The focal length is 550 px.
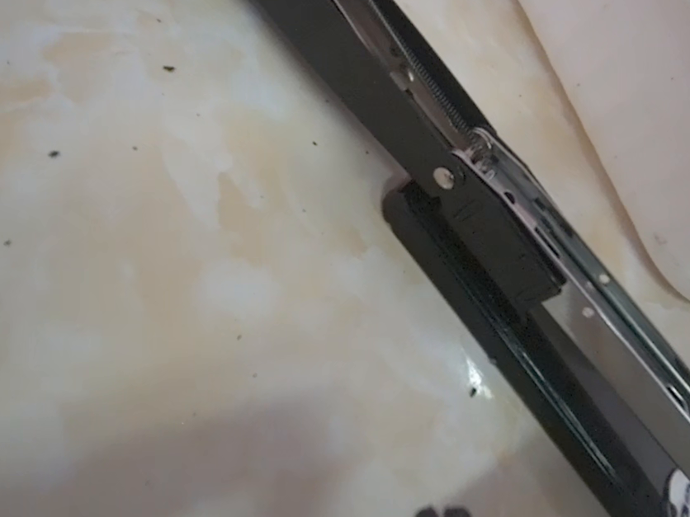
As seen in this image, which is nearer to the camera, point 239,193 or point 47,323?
point 47,323

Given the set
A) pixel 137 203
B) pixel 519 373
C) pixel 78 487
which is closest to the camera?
pixel 78 487

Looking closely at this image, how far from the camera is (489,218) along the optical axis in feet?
0.465

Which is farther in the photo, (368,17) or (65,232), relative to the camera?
(368,17)

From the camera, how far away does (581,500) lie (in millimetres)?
155

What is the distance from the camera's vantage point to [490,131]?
0.149m

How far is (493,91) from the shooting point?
20.1 cm

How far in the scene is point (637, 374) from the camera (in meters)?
0.141

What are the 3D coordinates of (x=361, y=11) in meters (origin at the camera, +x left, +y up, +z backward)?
(-0.005, 0.060, -0.142)

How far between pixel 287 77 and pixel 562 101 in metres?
0.126

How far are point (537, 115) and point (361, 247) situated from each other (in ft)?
0.350

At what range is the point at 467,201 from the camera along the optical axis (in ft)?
0.468

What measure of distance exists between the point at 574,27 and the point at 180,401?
0.610 feet

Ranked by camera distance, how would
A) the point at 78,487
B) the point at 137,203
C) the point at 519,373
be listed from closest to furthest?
the point at 78,487 < the point at 137,203 < the point at 519,373

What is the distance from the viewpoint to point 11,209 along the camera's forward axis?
0.387ft

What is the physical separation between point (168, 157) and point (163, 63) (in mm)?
24

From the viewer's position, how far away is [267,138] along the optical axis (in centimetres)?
14.9

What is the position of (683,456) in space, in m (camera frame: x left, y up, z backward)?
(-0.095, -0.052, -0.144)

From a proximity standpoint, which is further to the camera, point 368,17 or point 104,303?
point 368,17

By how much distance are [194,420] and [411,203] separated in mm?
74

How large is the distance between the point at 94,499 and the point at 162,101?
8.0cm

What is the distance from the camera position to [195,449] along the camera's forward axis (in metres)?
0.118

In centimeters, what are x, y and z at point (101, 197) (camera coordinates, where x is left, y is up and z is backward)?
(4.9, 1.3, -12.6)
